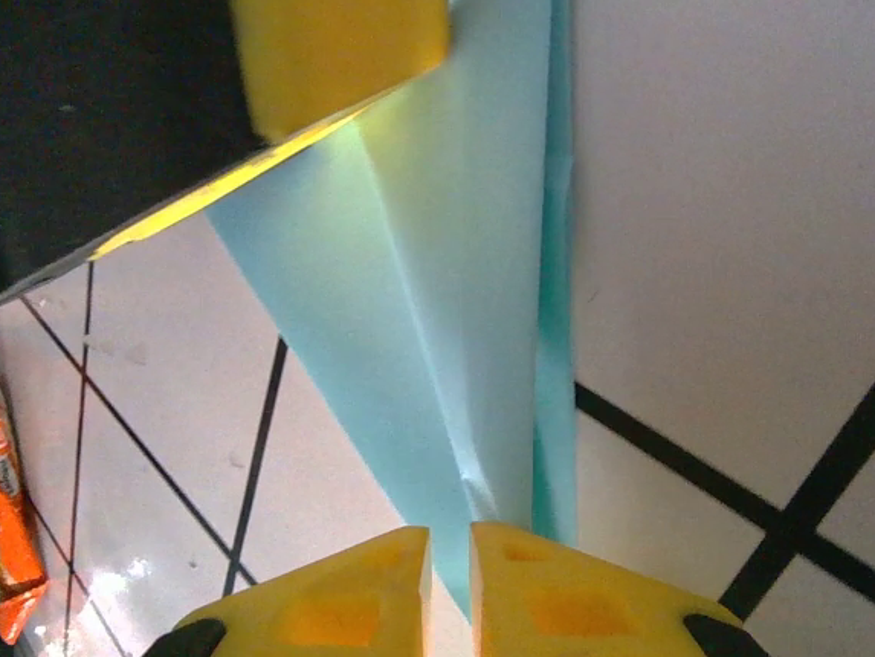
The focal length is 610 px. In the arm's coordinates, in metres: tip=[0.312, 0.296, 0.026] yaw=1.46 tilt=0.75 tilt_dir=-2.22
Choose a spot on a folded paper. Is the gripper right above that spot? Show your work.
Folded paper: pixel (458, 266)
Going straight down, the gripper lands at: (495, 527)
Gap right in the picture ≈ -0.008 m
Gap up in the picture ≈ 0.044 m
Picture right, in the arm's axes = (cos(yaw), sin(yaw)) = (cos(1.46), sin(1.46)) = (0.111, 0.994)
Picture up, in the arm's axes = (-sin(yaw), cos(yaw)) = (-0.994, 0.111)
Move = gap right × picture right + gap up × picture up = -0.008 × (0.111, 0.994) + 0.044 × (-0.994, 0.111) = (-0.045, -0.003) m
New position = tip + move = (0.312, 0.296) + (-0.045, -0.003) = (0.267, 0.293) m
Distance to move = √((-0.045)² + (-0.003)²) = 0.045 m
Lined up (within 0.02 m)? 0.045 ≥ 0.02, so no
